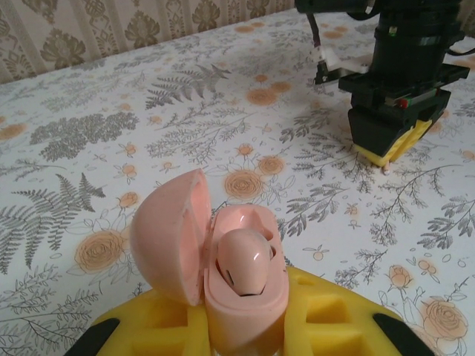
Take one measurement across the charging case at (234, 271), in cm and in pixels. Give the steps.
Actual span ≈ 4.5 cm
Edges: (153, 192), (283, 319)
Span in pixels = √((283 - 153)² + (319 - 192)²) = 182 px
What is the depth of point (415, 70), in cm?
24.0
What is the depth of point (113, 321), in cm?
6.2
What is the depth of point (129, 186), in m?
0.302
